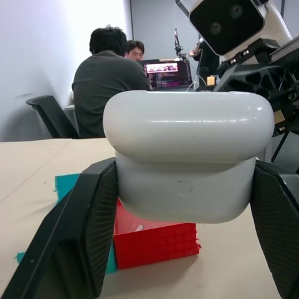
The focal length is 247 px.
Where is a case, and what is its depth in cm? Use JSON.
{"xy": [188, 155], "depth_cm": 8.1}
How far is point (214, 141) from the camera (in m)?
0.078
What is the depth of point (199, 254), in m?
0.303
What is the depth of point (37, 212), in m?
0.405
